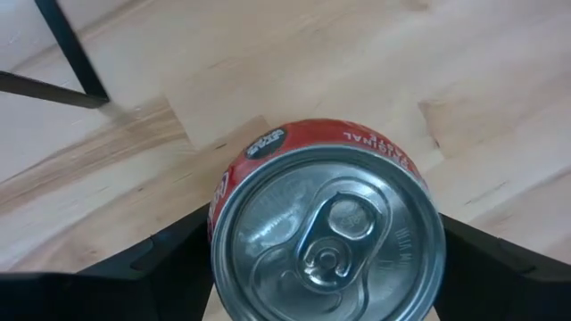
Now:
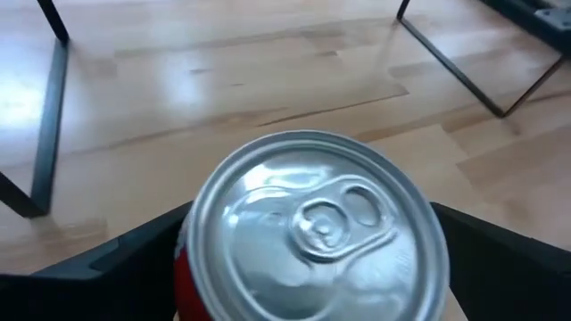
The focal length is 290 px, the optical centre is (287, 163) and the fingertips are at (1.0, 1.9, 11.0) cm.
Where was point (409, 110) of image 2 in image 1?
out of view
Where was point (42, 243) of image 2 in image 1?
[121, 129]
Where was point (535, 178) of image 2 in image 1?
out of view
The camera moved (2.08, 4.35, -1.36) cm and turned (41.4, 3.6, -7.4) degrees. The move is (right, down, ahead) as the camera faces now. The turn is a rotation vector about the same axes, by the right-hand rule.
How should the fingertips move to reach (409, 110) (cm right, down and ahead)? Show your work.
Match in image 1: out of view, so can't triangulate
Depth: about 28.3 cm
Right of the camera = (x - centre x) * depth / focal length = (409 - 287) * 28.3 / 290 = 11.9 cm
Down from the camera = (y - centre y) * depth / focal length = (110 - 163) * 28.3 / 290 = -5.2 cm
Offset = (right, down, depth) - fingertips = (11.9, -5.2, 28.3) - (1.0, 1.9, 11.0) = (10.9, -7.1, 17.3) cm
Would closing now pinch that exact spot? no
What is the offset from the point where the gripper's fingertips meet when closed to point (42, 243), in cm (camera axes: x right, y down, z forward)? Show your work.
Match in image 1: (121, 129)
Lens distortion: small
Corrected for the turn = (121, 129) rotated by (-41.4, -3.6, 7.4) degrees = (54, 336)
Shift in y = 336 - 243 = 93 px
Pixels from centre = 336 - 163 = 173 px
Depth = (focal length * move down - pixels from centre * move ahead) / shift = (290 * 4.35 - 173 * (-1.36)) / 93 = (1261.5 - (-235.28)) / 93 = 1496.78 / 93 = 16.1 cm
Right of the camera: about -13.8 cm
Down from the camera: about 4.5 cm
Offset = (right, down, depth) - fingertips = (-13.8, 4.5, 16.1) - (1.0, 1.9, 11.0) = (-14.8, 2.6, 5.1) cm
Would closing now pinch that exact spot? no
